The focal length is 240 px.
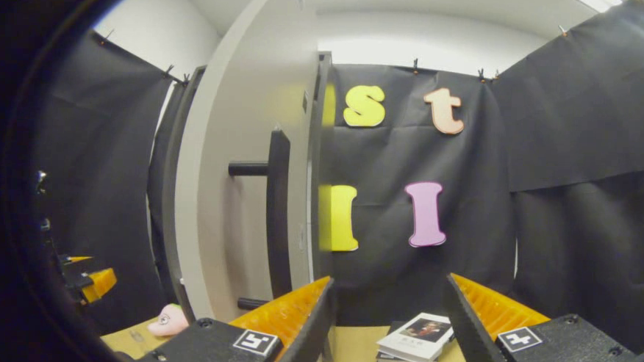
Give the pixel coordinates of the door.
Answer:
(241, 176)

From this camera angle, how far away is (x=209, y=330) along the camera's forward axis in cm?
7.1

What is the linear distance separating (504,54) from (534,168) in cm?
78.3

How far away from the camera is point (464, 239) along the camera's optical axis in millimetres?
687

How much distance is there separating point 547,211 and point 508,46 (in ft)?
3.449

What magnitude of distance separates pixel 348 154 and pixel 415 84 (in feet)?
1.467

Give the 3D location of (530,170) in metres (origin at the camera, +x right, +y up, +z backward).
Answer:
(0.682, 0.048, -0.563)

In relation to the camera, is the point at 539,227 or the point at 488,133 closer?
the point at 539,227

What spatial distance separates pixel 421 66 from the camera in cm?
88.0

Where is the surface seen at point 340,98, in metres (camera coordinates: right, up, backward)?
(0.058, 0.375, -0.902)

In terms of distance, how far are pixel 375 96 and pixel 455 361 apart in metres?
1.044

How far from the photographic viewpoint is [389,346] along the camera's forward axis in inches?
15.84

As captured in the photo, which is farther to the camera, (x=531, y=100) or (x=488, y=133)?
(x=488, y=133)

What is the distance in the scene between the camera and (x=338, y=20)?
1.141 metres

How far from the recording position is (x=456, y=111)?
0.778 metres

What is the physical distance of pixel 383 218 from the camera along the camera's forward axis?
779mm

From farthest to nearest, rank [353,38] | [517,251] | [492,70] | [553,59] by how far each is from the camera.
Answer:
[353,38] > [492,70] > [517,251] > [553,59]

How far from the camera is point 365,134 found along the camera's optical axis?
856mm
